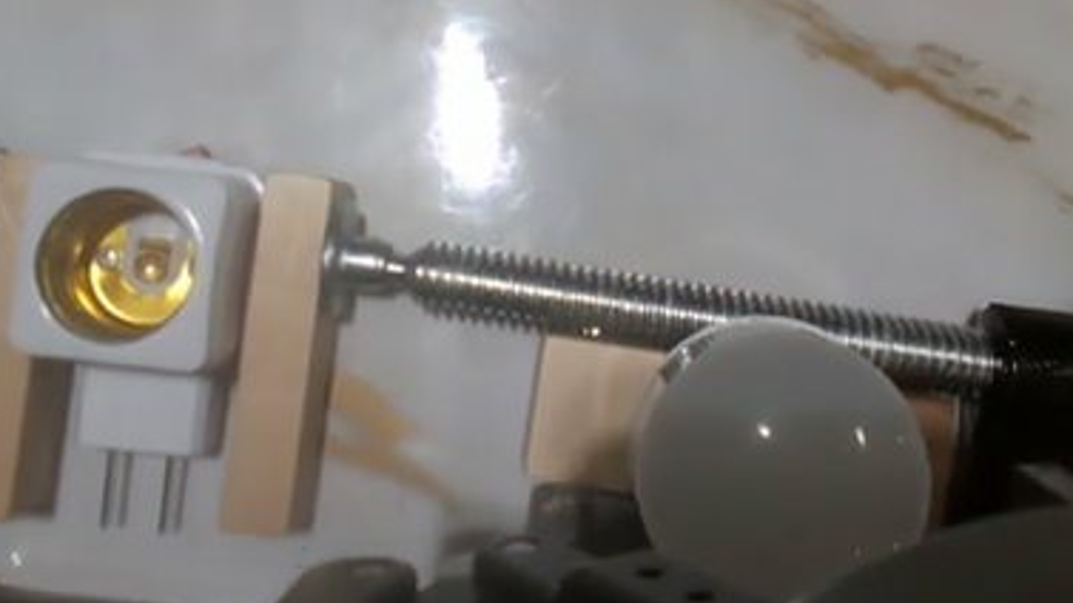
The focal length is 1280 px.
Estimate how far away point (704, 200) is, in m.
0.299
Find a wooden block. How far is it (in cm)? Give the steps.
Pixel: (288, 325)
Edges: (263, 535), (311, 176)
Size in the image = sqrt((311 - 263)**2 + (535 - 176)**2) = 362 px
True size ~ 7.5 cm
Distance = focal length * true size / size in the image = 1280 * 7.5 / 362 = 26.5 cm
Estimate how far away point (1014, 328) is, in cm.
27.9
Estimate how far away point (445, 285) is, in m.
0.277
